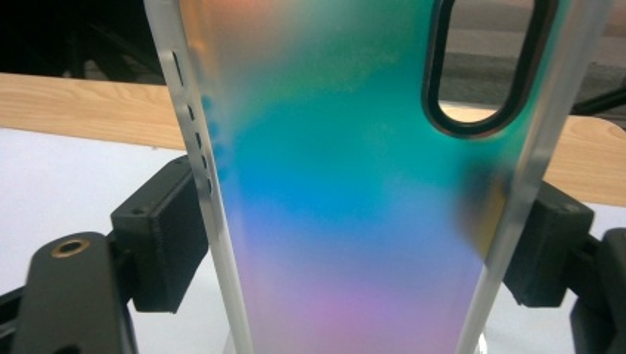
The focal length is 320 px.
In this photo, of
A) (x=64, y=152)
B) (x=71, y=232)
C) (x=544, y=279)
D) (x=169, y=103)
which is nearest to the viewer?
(x=544, y=279)

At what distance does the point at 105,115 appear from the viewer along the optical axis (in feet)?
1.208

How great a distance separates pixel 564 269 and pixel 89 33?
1608 millimetres

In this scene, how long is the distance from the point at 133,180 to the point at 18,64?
4.530 feet

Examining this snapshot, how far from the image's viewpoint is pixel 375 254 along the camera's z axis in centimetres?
8.3

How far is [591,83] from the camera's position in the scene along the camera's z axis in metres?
1.112

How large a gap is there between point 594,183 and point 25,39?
164.2 cm

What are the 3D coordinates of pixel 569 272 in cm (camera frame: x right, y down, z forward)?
(6.0, 2.2, 7.5)

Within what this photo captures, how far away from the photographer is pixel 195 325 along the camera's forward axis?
20.8cm

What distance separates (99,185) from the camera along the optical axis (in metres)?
0.284

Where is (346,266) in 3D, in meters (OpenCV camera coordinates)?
(0.009, 0.024, 0.086)

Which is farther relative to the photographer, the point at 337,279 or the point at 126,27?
the point at 126,27

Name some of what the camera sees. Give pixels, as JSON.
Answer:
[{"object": "case", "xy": [355, 192]}]

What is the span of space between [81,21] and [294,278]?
1558 millimetres

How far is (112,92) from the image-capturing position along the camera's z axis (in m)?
0.390

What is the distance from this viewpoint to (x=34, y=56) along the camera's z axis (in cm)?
121.1

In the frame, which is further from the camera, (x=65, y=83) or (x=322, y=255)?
(x=65, y=83)

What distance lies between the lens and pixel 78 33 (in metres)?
1.231
